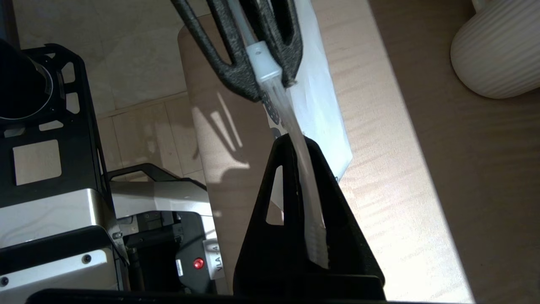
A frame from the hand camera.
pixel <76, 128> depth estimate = 40 centimetres
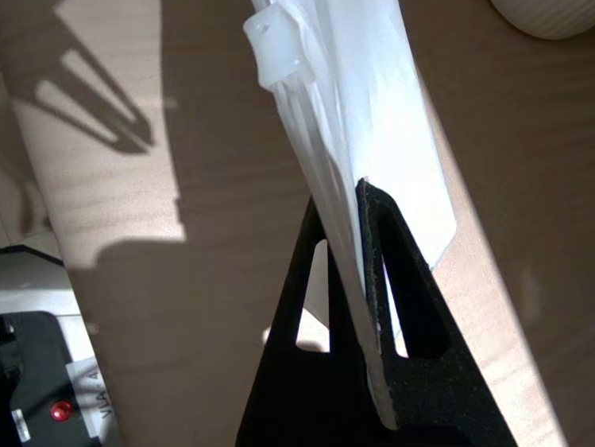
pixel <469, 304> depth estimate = 27 centimetres
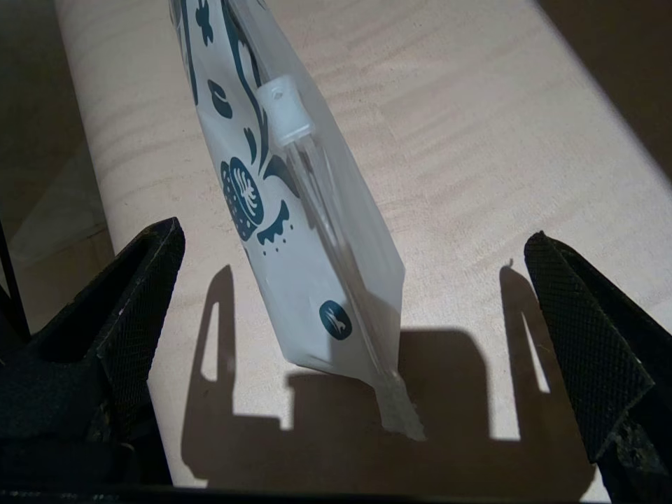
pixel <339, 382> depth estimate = 15 centimetres
